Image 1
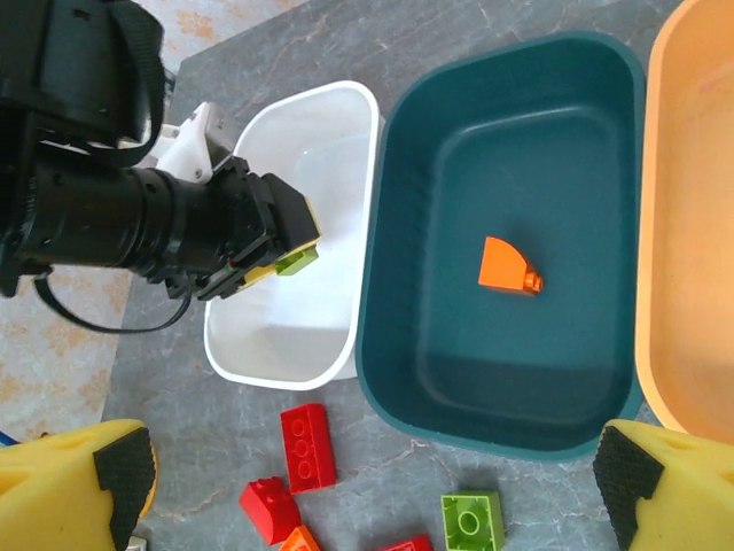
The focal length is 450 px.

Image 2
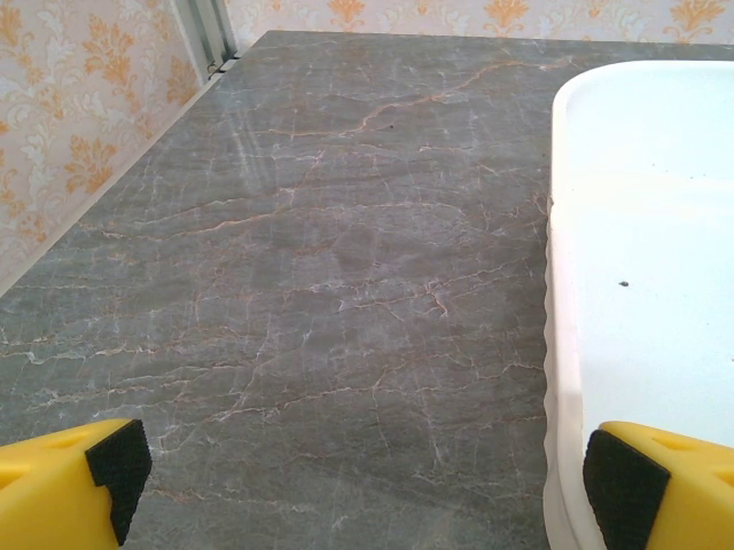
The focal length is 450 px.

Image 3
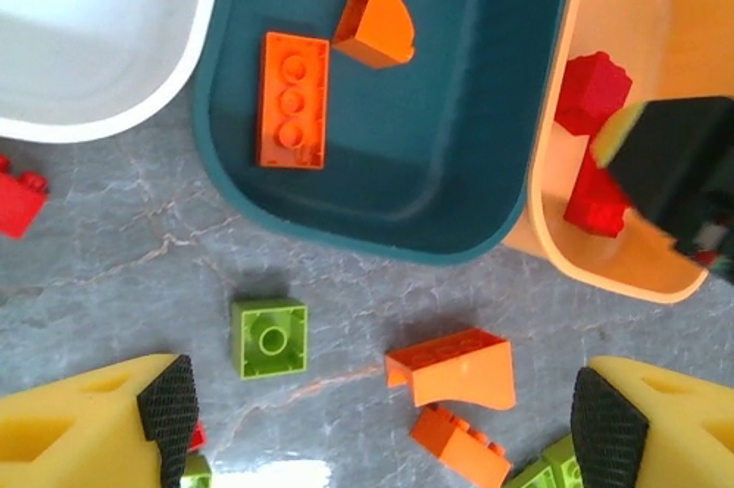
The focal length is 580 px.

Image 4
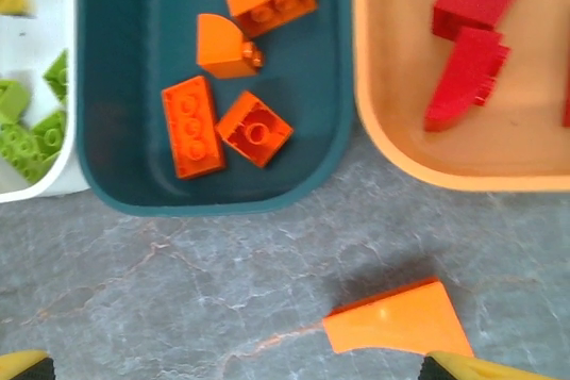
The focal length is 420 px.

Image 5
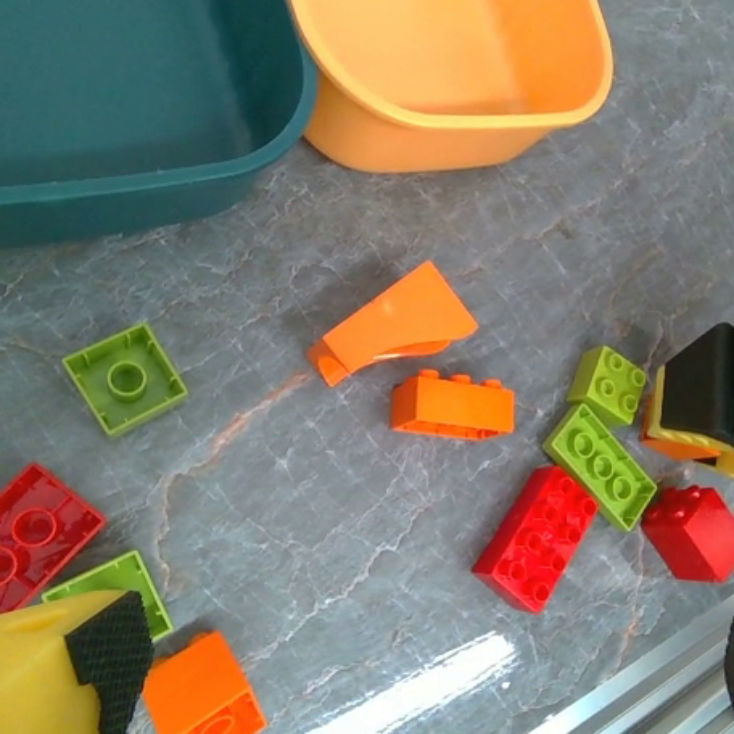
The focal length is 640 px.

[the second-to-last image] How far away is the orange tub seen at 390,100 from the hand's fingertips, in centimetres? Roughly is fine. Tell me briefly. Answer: 20 centimetres away.
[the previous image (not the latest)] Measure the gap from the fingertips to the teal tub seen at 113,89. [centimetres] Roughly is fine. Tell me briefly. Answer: Estimated at 23 centimetres.
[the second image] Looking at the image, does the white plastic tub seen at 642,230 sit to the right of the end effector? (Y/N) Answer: Y
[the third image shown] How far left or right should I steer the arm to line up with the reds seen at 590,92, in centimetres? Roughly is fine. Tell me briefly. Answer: Around 12 centimetres right.
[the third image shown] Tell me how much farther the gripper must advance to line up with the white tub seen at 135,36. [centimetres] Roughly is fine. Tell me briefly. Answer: The white tub seen at 135,36 is 19 centimetres ahead.
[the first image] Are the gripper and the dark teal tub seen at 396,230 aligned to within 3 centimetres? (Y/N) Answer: N
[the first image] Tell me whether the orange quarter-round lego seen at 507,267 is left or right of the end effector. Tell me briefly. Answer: Easy: right.
